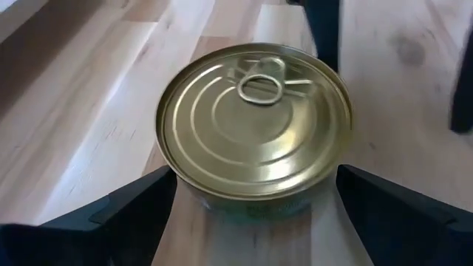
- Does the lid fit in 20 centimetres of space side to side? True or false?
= True.
